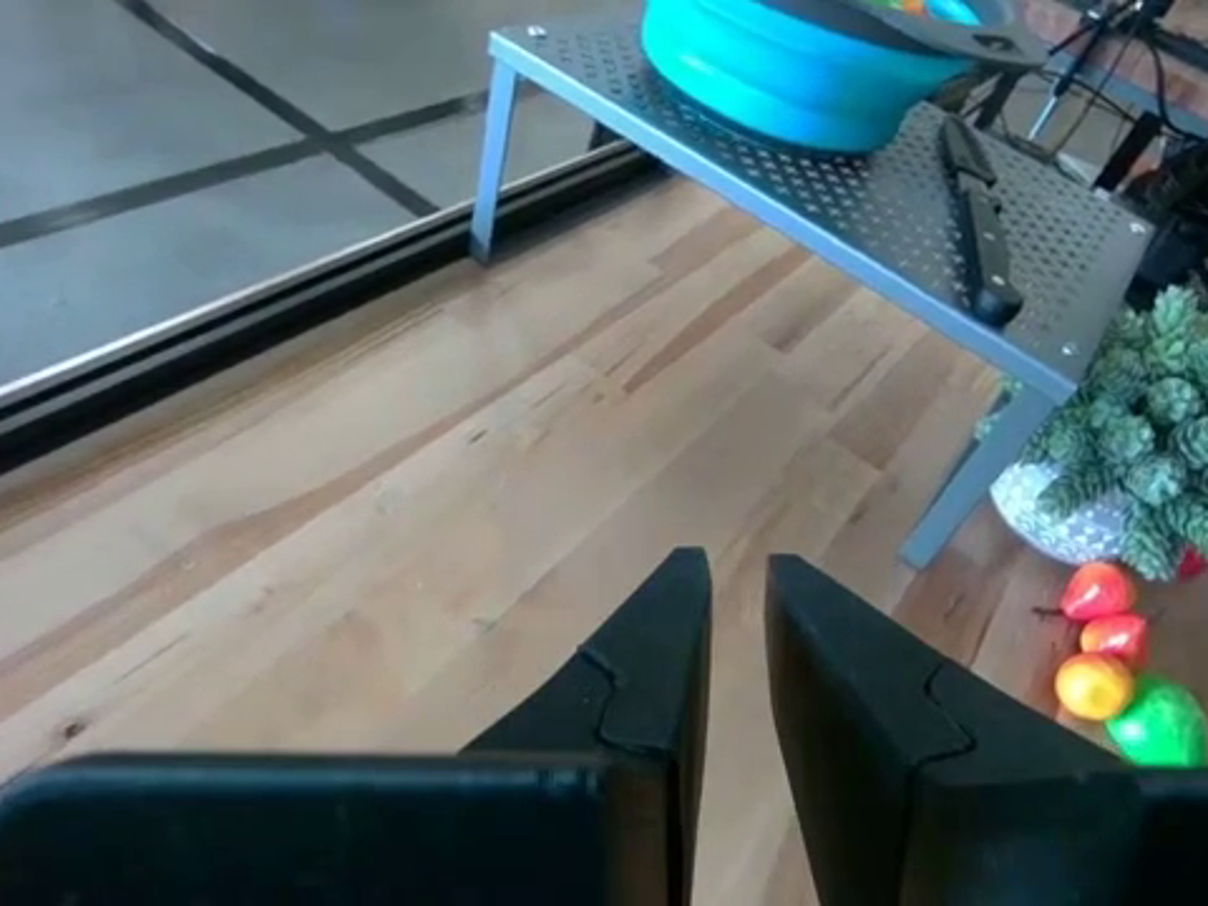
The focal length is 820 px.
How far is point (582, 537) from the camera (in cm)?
38.3
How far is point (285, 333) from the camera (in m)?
0.418
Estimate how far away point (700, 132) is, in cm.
39.5
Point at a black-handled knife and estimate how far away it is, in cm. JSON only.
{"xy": [995, 298], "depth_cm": 33.5}
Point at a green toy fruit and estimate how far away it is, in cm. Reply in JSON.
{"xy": [1156, 731], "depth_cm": 37.4}
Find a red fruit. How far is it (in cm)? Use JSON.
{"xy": [1101, 592], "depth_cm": 41.9}
